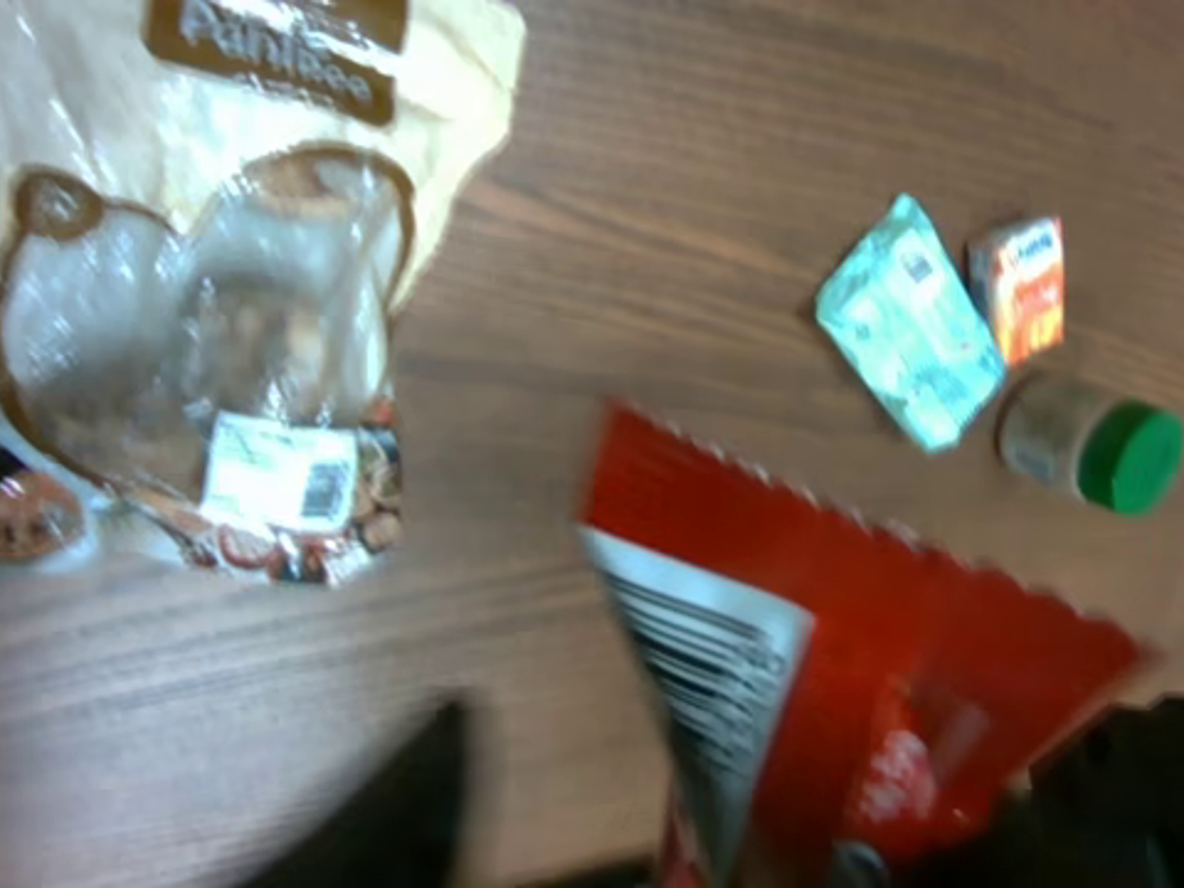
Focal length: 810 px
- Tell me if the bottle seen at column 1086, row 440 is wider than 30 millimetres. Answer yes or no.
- yes
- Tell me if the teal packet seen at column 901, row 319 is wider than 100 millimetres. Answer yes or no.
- no
